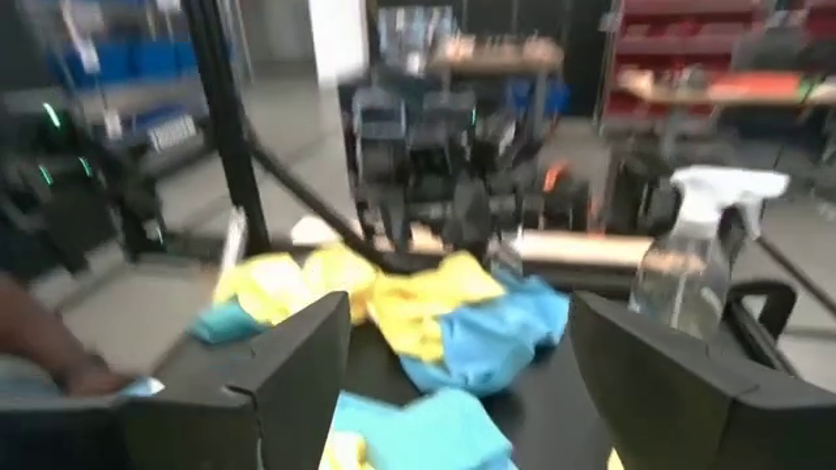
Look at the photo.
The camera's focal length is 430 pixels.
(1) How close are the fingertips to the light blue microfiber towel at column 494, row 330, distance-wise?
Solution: 0.397 metres
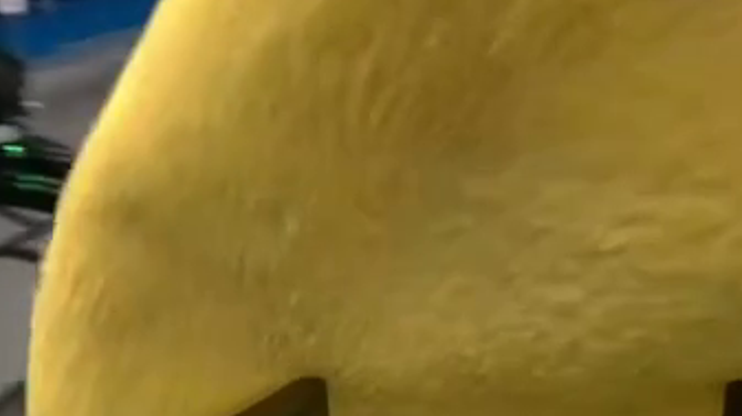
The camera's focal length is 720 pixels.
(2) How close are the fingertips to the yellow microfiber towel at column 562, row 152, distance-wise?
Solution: 0.039 metres
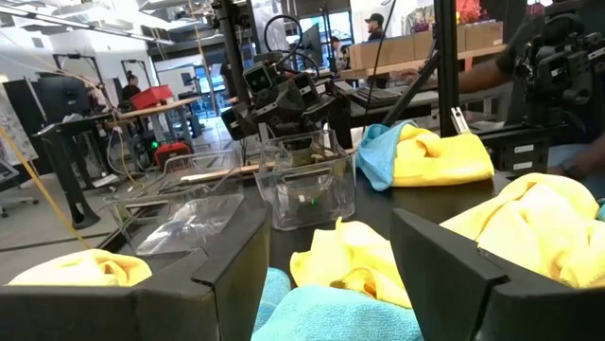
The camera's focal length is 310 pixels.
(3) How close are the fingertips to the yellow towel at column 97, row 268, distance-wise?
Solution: 0.346 metres
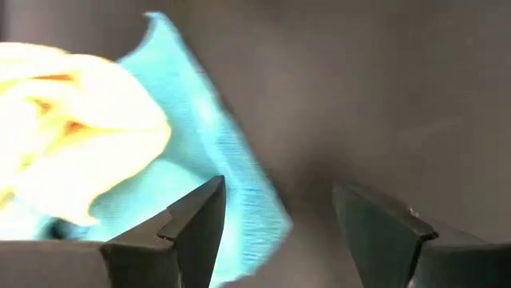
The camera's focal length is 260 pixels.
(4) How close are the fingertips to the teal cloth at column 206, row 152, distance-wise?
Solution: 0.076 metres
